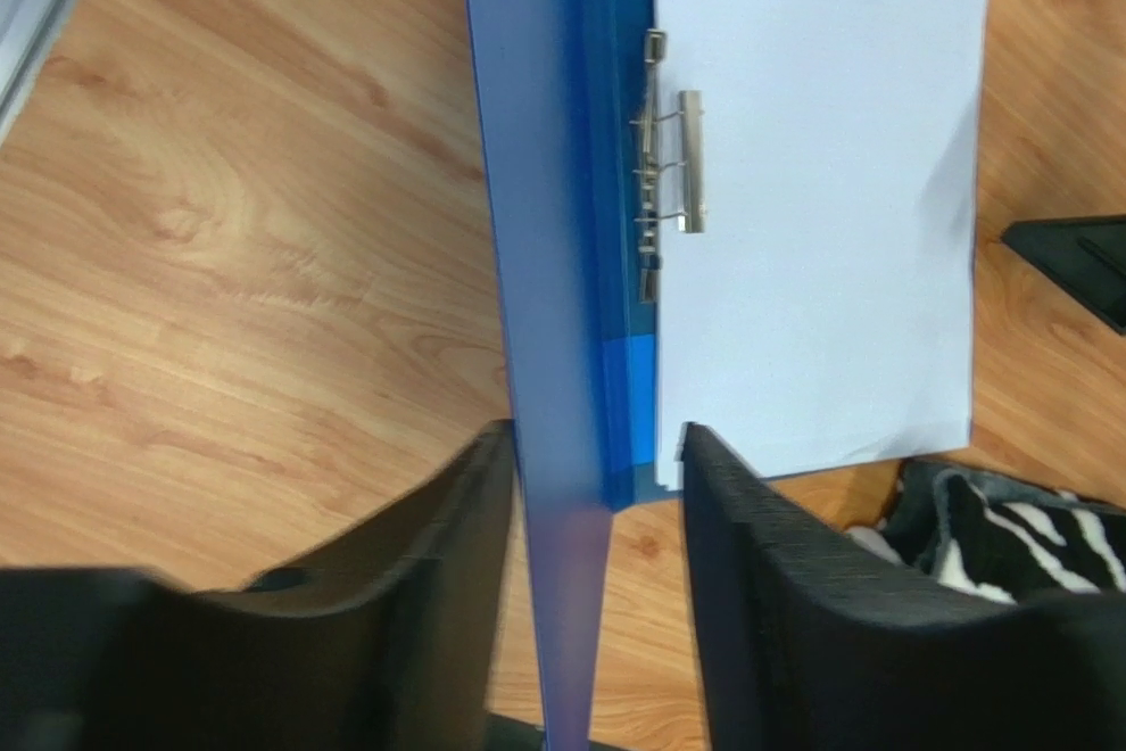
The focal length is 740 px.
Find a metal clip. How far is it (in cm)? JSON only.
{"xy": [650, 121], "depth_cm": 37.2}
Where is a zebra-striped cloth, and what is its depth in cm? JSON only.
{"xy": [1008, 538], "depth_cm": 44.0}
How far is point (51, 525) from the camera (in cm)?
31.2
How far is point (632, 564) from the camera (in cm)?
41.3
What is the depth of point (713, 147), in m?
0.391
